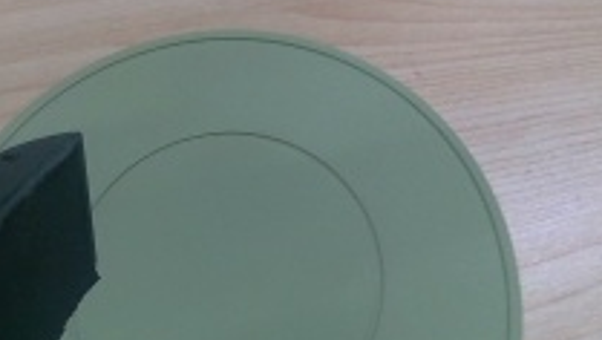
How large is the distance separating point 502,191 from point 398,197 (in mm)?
34

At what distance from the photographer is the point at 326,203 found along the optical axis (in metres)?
0.18

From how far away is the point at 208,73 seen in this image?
0.20m

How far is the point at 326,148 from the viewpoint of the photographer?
188mm

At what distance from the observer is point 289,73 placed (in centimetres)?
19.8

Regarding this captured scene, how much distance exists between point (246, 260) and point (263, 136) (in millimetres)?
38

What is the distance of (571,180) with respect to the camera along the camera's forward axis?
7.66 inches

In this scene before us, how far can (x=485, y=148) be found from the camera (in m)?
0.20

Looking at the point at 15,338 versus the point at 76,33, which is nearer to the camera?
the point at 15,338

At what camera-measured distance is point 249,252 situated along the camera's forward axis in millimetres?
175

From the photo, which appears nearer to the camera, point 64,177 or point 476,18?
point 64,177

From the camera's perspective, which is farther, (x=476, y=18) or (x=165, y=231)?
(x=476, y=18)

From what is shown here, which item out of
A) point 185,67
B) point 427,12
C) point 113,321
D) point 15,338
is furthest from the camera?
point 427,12

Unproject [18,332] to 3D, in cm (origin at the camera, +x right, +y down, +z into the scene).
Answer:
(-3.3, 1.9, 7.5)

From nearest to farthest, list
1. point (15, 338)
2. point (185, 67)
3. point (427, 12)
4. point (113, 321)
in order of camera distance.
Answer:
point (15, 338)
point (113, 321)
point (185, 67)
point (427, 12)

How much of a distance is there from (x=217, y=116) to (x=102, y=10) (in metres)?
0.06

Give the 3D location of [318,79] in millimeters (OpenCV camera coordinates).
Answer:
(6, -29, 198)

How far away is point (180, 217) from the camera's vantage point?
179mm

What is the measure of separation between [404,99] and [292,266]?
0.06 meters

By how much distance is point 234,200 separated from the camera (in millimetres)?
181

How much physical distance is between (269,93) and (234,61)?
0.02 meters

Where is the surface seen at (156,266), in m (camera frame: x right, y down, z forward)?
(-0.039, 0.026, 0.173)

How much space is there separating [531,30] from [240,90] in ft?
0.35
